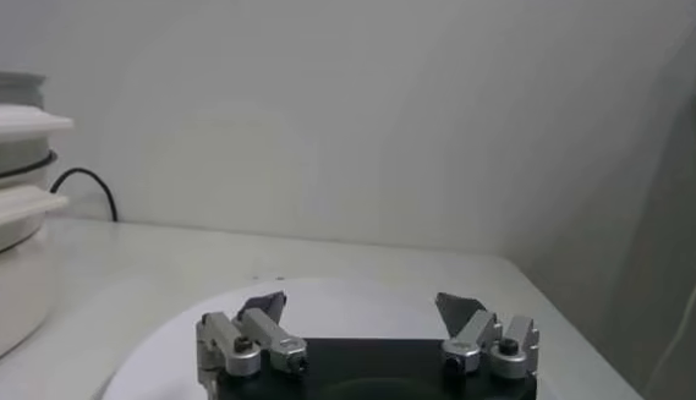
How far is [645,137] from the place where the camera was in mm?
589

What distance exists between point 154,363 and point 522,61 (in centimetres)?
56.9

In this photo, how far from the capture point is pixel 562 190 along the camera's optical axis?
2.006 ft

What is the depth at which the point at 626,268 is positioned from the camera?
0.65 meters

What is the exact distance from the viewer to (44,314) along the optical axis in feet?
1.17

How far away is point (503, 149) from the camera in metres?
0.60

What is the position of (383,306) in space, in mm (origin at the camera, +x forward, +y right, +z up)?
(429, 38, -114)

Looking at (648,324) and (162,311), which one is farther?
(648,324)

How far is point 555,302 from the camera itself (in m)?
0.66

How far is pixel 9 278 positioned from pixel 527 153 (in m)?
0.62

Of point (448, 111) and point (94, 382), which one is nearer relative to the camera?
point (94, 382)

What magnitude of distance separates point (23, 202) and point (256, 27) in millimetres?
380

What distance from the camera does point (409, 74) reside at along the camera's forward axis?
1.870 ft

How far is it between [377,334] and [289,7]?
0.44m

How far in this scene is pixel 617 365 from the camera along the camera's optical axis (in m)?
0.69

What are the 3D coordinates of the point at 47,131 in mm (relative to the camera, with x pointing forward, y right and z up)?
(282, -215, 49)

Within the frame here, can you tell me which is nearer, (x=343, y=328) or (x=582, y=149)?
(x=343, y=328)

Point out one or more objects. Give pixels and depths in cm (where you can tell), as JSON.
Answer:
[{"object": "black cable", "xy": [103, 185]}, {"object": "bare plate", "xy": [160, 360], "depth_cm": 30.0}]
